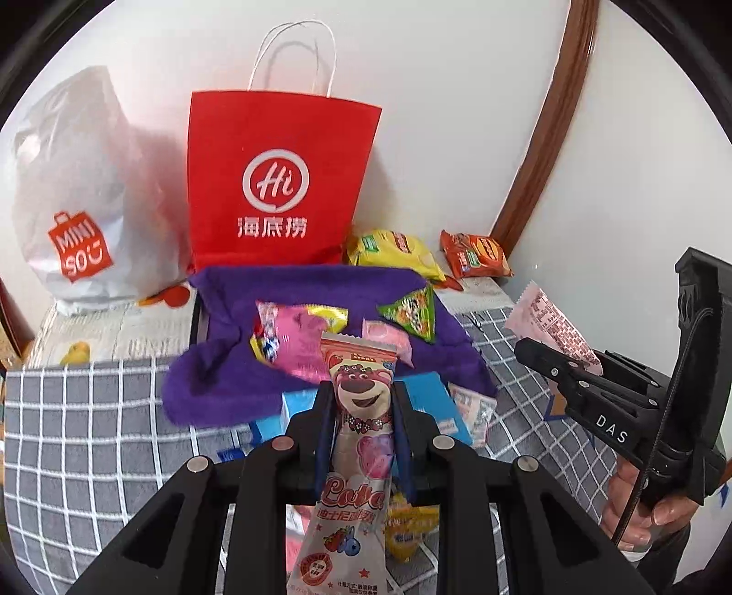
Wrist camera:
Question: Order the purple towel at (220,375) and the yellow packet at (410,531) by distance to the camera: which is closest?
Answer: The yellow packet sits closer.

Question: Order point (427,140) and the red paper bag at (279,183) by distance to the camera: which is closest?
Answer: The red paper bag at (279,183) sits closer.

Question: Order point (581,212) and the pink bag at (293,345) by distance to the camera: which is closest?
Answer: The pink bag at (293,345) sits closer.

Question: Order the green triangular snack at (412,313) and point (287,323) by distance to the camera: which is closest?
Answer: Point (287,323) sits closer.

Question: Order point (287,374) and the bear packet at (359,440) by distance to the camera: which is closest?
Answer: The bear packet at (359,440) sits closer.

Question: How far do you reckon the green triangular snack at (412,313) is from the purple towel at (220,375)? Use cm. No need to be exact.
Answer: roughly 25 centimetres

